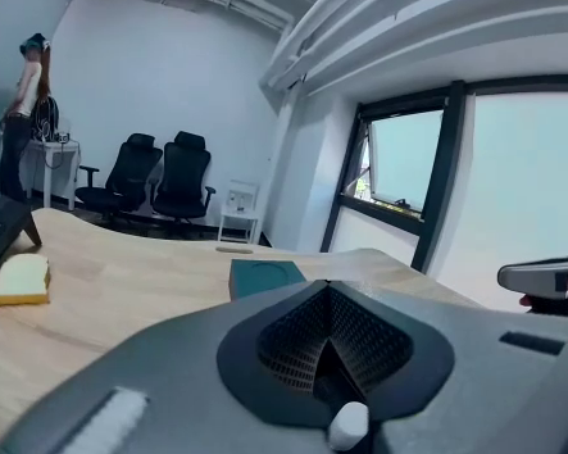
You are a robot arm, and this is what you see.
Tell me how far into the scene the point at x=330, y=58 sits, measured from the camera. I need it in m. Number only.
1.28
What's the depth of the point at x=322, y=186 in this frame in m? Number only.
1.63
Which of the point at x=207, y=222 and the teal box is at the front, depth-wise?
teal box
